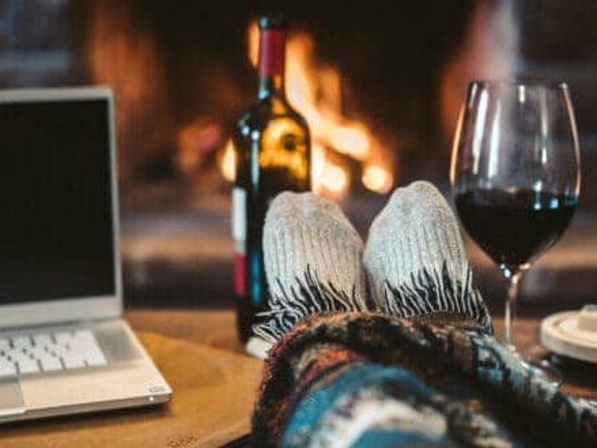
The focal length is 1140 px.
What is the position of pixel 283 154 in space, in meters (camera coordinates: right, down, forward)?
(-0.01, -0.06, 0.98)

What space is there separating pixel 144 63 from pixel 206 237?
36 centimetres

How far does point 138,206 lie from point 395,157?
1.67 feet

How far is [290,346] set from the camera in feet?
2.01

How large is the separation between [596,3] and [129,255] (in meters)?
0.98

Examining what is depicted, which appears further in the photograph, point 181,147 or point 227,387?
point 181,147

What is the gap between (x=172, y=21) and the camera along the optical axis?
2.17 m

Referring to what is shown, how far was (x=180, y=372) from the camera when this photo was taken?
2.87ft

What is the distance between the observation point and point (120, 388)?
0.80 m

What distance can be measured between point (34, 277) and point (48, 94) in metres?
0.15

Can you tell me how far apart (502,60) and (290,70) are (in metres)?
0.41

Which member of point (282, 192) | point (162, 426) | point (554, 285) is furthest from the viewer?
point (554, 285)

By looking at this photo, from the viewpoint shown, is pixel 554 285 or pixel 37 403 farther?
pixel 554 285

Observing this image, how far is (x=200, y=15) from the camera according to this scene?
7.13 ft

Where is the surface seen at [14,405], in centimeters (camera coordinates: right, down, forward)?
(-19, 12, 78)

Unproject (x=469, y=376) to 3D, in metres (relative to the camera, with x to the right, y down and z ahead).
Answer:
(0.09, 0.08, 0.59)

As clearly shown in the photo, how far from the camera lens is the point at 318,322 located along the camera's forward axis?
0.60 m

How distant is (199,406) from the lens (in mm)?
799

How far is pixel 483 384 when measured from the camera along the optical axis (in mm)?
593

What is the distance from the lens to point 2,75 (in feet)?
6.86

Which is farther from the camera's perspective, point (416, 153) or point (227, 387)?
point (416, 153)

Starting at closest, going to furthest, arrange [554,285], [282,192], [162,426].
[162,426]
[282,192]
[554,285]

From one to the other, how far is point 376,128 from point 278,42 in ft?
4.11
